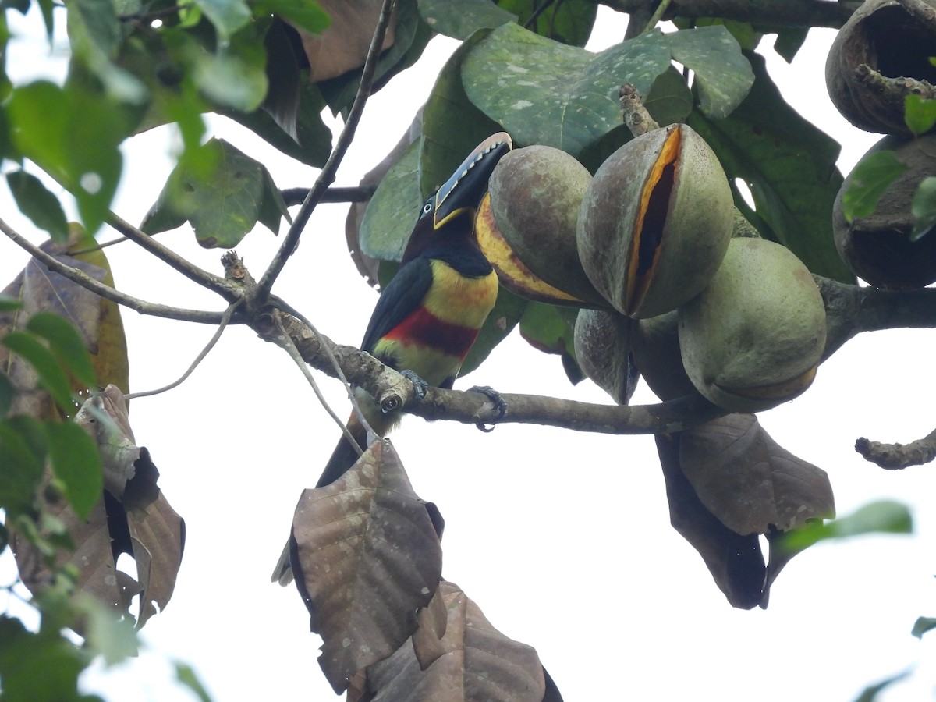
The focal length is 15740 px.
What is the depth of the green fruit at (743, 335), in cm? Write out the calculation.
Opposite edges: (751, 237), (751, 412)
Real size ≈ 14.9 cm
Size in the image = 412 - 237 = 175 px
Distance = focal length · real size / size in the image = 15740 · 14.9 / 175 = 1340.1 cm
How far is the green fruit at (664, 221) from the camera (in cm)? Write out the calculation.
Opposite edges: (654, 129), (654, 316)
Real size ≈ 15.8 cm
Size in the image = 316 - 129 = 187 px
Distance = focal length · real size / size in the image = 15740 · 15.8 / 187 = 1329.9 cm
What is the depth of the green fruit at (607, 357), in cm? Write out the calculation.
Opposite edges: (616, 312), (616, 403)
Real size ≈ 7.8 cm
Size in the image = 403 - 312 = 91 px
Distance = focal length · real size / size in the image = 15740 · 7.8 / 91 = 1349.1 cm
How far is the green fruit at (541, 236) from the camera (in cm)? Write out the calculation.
Opposite edges: (546, 146), (565, 298)
Real size ≈ 13.0 cm
Size in the image = √((565 - 546)² + (298 - 146)²) = 153 px
Distance = focal length · real size / size in the image = 15740 · 13.0 / 153 = 1337.4 cm
